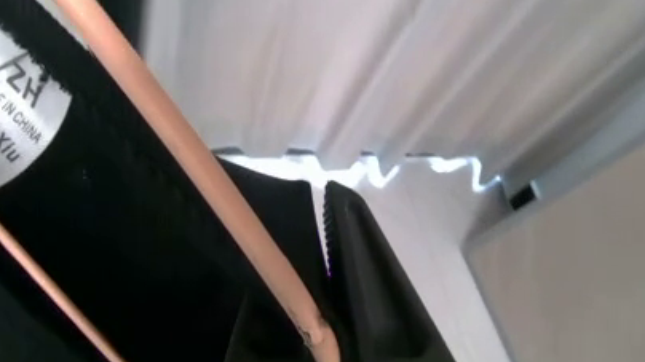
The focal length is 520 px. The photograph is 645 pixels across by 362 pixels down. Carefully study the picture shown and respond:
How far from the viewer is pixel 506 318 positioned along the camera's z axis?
1.41m

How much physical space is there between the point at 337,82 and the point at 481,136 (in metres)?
0.59

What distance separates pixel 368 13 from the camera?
106.2 cm

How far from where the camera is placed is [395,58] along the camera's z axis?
1.19 m

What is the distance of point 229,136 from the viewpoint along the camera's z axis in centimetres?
131.4

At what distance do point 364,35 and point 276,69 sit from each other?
0.20 m

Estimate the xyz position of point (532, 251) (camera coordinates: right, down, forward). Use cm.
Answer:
(52.8, 18.0, 136.2)

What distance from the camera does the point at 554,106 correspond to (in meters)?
1.49

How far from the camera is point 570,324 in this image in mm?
1265

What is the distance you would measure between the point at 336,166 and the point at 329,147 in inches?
3.74

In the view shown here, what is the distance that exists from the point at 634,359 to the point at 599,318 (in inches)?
4.18

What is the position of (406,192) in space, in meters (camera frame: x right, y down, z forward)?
(0.242, 0.035, 1.574)

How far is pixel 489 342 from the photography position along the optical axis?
1401mm

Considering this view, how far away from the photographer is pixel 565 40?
129.5cm

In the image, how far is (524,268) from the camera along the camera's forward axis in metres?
1.38

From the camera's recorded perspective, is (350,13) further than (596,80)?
No

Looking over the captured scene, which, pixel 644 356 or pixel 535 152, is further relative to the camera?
pixel 535 152

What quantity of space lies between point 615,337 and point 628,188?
1.073ft

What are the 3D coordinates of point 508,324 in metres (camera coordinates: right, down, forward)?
(0.489, 0.383, 1.404)

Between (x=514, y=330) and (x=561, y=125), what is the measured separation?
1.916 feet
